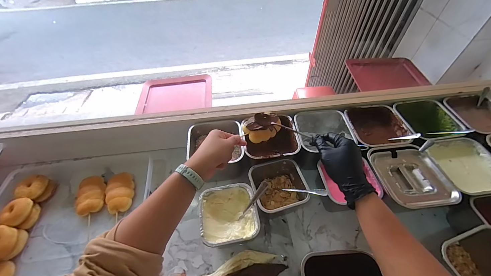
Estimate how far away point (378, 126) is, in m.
0.535
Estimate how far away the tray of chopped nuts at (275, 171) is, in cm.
50.9
